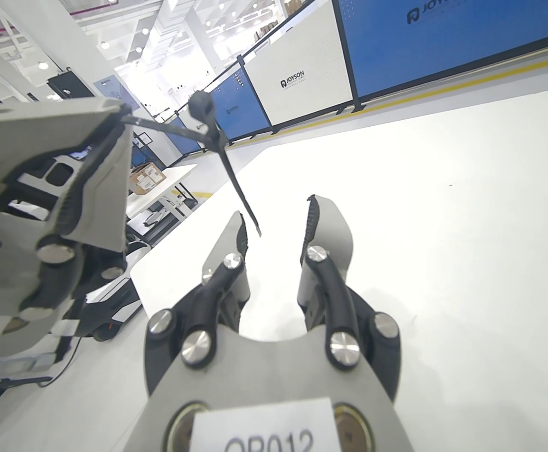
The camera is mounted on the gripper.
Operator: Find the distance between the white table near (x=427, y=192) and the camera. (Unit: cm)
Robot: 24.8 centimeters
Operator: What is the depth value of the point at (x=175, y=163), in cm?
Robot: 440.0 centimeters
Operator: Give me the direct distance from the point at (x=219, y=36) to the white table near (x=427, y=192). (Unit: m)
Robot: 5.650 meters
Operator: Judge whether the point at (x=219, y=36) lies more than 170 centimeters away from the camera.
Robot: yes
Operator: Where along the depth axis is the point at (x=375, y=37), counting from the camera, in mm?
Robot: 1635 millimeters
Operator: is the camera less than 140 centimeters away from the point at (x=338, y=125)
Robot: no
